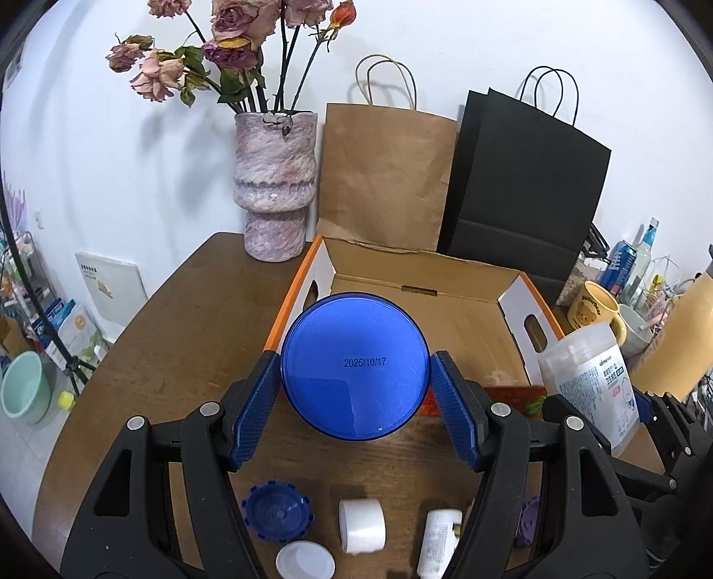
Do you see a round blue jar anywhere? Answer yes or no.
Yes
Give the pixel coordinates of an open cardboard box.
(x=428, y=307)
